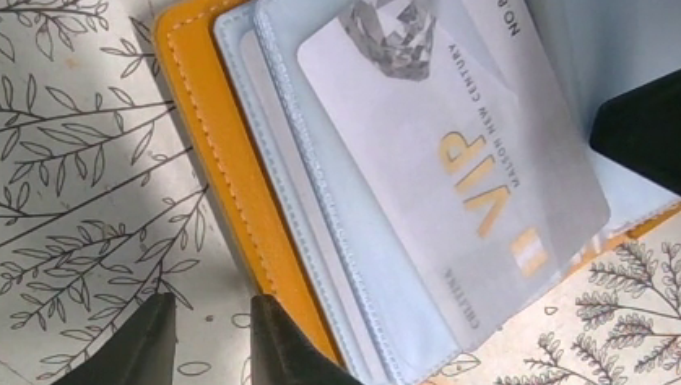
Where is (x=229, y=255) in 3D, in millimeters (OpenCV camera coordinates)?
(-24, 14, 151)

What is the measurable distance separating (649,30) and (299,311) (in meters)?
0.109

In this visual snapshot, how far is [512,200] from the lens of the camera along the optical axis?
170 millimetres

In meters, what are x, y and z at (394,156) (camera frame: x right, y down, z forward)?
(0.011, -0.007, 0.152)

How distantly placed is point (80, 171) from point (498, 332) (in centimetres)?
11.7

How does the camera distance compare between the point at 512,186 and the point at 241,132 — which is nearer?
the point at 241,132

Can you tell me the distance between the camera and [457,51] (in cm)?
15.5

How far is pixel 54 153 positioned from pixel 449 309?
0.310 feet

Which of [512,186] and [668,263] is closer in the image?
[512,186]

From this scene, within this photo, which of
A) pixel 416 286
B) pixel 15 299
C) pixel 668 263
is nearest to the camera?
pixel 15 299

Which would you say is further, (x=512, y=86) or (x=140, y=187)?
(x=512, y=86)

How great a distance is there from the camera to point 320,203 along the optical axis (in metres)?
0.147

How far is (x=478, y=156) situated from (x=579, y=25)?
0.132 feet

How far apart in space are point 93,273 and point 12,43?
48mm

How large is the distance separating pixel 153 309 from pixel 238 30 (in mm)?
56

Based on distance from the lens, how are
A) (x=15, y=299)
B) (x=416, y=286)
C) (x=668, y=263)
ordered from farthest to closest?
(x=668, y=263) > (x=416, y=286) > (x=15, y=299)

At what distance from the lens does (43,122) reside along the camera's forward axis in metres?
0.128

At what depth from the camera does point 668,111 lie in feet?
0.542

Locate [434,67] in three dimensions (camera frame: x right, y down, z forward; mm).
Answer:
(19, -26, 153)

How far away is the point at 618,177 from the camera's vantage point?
193 mm

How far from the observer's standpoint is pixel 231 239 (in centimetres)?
15.1

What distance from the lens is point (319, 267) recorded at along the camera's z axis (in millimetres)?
150

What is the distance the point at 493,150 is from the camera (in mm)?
165
